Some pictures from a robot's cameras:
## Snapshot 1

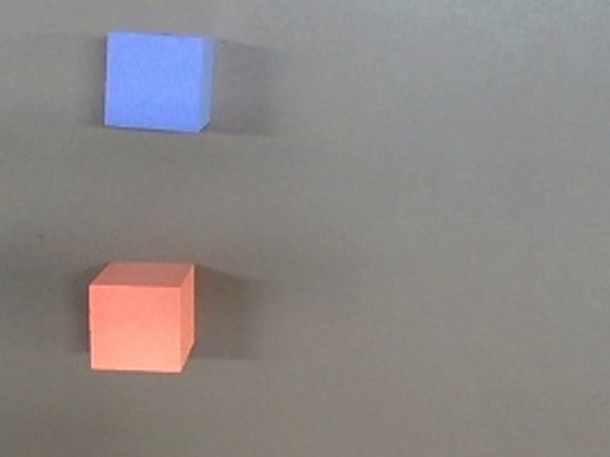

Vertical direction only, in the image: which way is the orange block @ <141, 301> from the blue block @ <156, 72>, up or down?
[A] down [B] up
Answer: [A] down
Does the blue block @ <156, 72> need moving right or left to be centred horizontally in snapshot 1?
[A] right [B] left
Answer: [A] right
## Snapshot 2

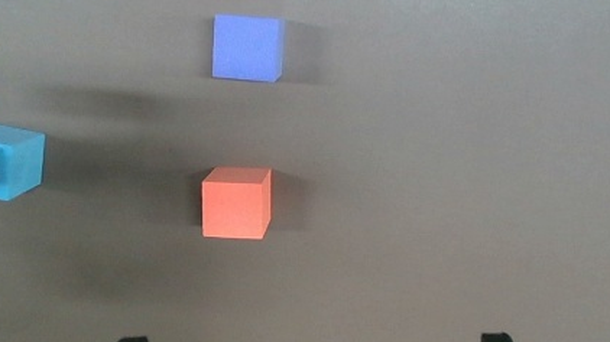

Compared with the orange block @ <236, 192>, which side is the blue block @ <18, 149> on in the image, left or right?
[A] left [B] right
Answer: [A] left
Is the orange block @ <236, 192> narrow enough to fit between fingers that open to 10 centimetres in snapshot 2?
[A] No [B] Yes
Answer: [B] Yes
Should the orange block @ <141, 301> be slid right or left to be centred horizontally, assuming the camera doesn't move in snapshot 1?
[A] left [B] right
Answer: [B] right
